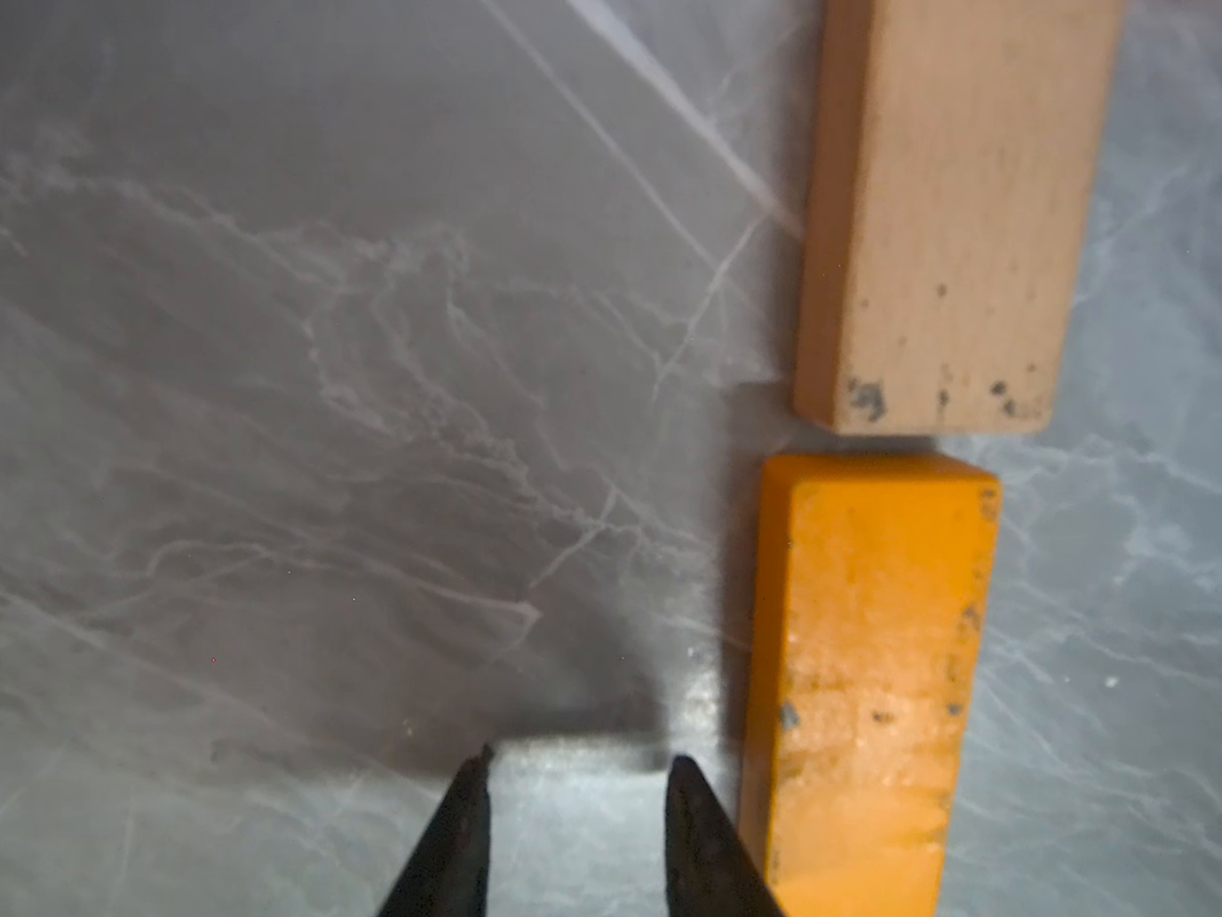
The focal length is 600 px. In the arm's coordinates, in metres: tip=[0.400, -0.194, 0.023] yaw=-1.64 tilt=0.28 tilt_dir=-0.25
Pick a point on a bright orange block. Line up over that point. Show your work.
Bright orange block: pixel (876, 530)
Where the gripper would land: (581, 765)
Gap right in the image ≈ 0.038 m
Gap up in the image ≈ 0.043 m
Image right, in the arm's axes = (cos(yaw), sin(yaw)) = (cos(-1.64), sin(-1.64)) = (-0.069, -0.998)
Image up, in the arm's axes = (-sin(yaw), cos(yaw)) = (0.998, -0.069)
Move = gap right · image right + gap up · image up = 0.038 · (-0.069, -0.998) + 0.043 · (0.998, -0.069) = (0.040, -0.041) m
New position = tip + move = (0.400, -0.194) + (0.040, -0.041) = (0.440, -0.235) m
Distance to move = √(0.040² + (-0.041)²) = 0.057 m
Lined up before the move (within 0.02 m)? 0.057 ≥ 0.02, so no
